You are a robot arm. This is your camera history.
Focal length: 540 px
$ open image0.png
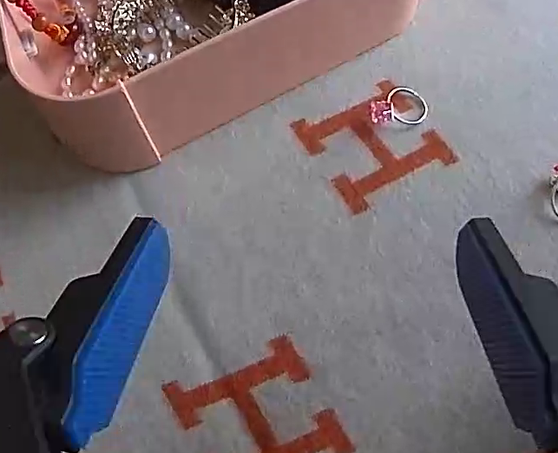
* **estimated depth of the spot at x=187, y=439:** 16.4cm
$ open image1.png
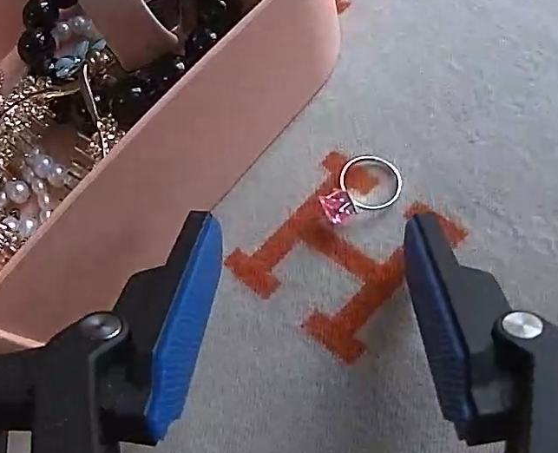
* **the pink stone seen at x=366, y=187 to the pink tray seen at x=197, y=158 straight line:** 4.7cm
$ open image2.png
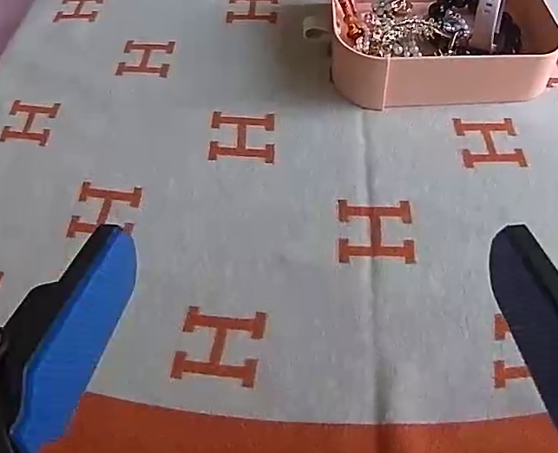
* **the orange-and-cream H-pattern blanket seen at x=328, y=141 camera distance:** 36.4cm
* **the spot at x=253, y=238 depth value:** 32.8cm
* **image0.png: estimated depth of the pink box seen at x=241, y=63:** 17.7cm
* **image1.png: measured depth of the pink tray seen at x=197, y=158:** 13.3cm
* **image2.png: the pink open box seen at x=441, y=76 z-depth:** 34.9cm
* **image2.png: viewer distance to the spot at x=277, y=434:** 26.7cm
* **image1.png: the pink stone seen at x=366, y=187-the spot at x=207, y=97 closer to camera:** the spot at x=207, y=97
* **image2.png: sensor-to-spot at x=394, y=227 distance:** 32.6cm
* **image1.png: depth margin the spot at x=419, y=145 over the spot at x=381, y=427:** 2.3cm
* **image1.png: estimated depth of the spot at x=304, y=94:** 15.4cm
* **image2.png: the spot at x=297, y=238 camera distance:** 32.6cm
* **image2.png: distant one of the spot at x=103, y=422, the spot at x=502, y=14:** the spot at x=502, y=14
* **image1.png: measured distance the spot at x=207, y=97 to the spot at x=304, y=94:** 4.1cm
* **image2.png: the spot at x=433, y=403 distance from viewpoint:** 26.9cm
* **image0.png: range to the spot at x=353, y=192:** 19.1cm
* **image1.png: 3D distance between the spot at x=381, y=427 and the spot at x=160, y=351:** 6.5cm
